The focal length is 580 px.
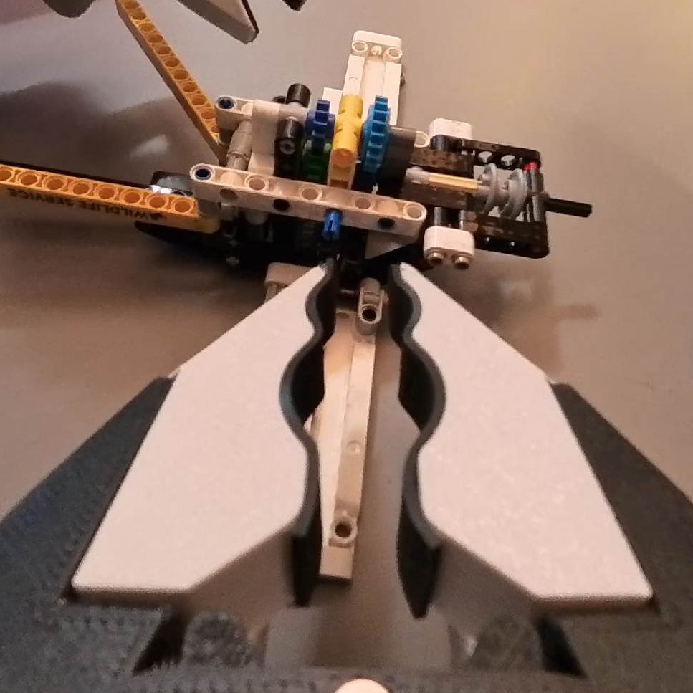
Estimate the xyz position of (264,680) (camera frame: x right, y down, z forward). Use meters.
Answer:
(-0.007, 0.030, 0.054)

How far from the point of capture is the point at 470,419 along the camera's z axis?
87mm

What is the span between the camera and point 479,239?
0.583 feet

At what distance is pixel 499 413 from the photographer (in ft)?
0.29

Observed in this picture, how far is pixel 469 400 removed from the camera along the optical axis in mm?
90

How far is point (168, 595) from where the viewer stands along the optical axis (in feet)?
0.21

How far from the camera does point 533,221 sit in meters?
0.18

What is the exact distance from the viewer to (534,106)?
0.833 ft

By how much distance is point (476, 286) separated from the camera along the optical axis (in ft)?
0.68

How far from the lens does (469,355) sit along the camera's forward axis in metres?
0.10
